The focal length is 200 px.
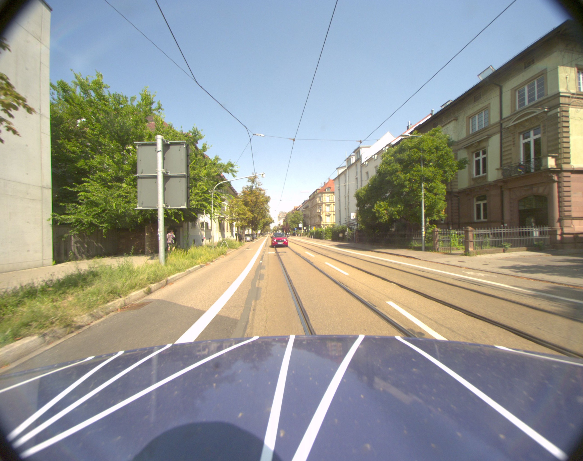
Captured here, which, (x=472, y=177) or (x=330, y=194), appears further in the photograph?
(x=330, y=194)

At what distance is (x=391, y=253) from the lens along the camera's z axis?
1683 centimetres

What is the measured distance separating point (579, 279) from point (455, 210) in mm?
13468

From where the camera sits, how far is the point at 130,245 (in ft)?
47.5

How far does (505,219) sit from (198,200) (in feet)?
72.8

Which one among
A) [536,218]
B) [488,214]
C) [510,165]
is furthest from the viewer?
[488,214]

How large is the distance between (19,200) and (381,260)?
59.4ft

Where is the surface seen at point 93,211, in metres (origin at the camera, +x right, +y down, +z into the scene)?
(-11.22, -1.17, 11.52)

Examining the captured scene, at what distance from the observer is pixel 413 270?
9.57 m

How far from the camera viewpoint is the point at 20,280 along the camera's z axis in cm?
731

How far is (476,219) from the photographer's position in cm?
1781

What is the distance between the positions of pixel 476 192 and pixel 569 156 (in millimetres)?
5188

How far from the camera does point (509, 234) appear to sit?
484 inches

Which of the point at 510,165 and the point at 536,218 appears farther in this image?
the point at 510,165

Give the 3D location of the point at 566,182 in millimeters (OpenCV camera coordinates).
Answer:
(16401, -2993, 12281)

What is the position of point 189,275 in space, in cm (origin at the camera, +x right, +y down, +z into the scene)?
(-426, 177, 846)

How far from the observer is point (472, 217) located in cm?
1794

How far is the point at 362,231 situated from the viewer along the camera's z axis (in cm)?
2673

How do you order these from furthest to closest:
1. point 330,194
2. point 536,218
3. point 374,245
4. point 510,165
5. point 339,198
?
point 330,194 → point 339,198 → point 374,245 → point 510,165 → point 536,218

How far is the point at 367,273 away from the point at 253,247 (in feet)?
54.9

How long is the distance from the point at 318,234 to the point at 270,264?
38.7 m

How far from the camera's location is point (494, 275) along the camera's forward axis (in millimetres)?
8459

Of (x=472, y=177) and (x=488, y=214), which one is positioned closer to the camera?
(x=488, y=214)
